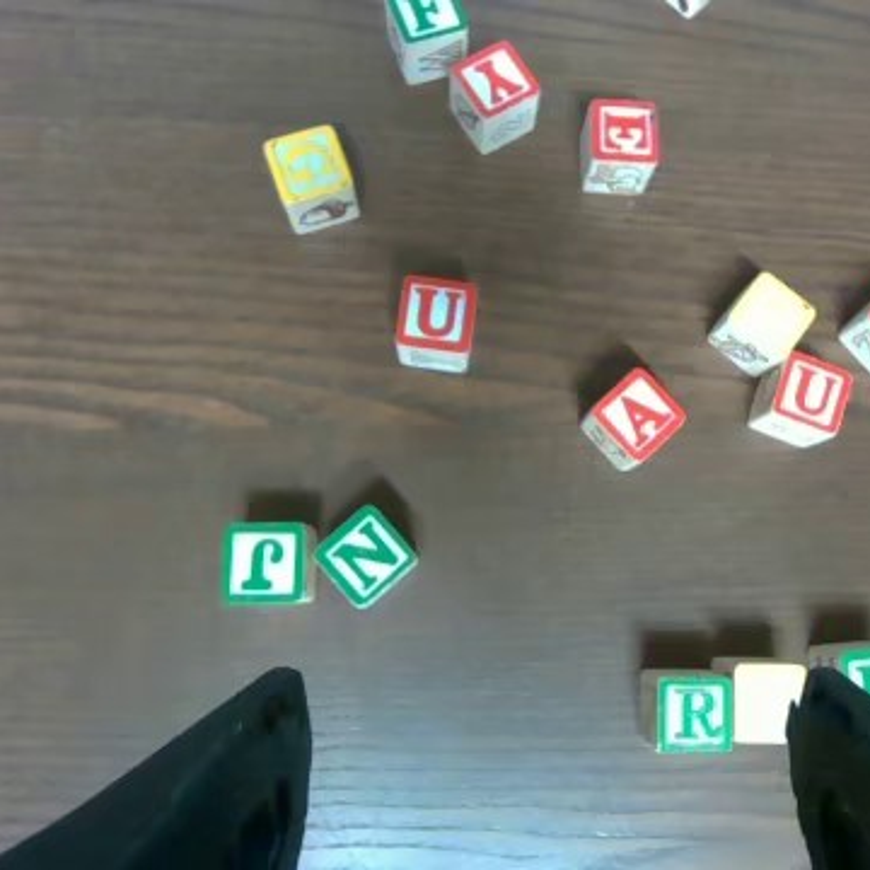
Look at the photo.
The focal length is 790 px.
Input: If y counts upward from the bottom of the image, does max(y of the yellow block at [310, 170], y of the green-edged block at [363, 557]) equal the y of the yellow block at [310, 170]?
Output: yes
Input: Of the green-edged block at [363, 557] and the green-framed cube at [687, 697], how many sit further right in the photo than the green-framed cube at [687, 697]: none or one?
Output: none
Input: Pushing the green-framed cube at [687, 697] away from the green-edged block at [363, 557]: left or right, camera view?
Output: right
Input: Which side of the yellow block at [310, 170] is its near side to the gripper, right or left, as the camera sees it?
Output: right
Input: If a plan requires the yellow block at [310, 170] to be left of the gripper in the camera view, is that requirement met?
Output: yes
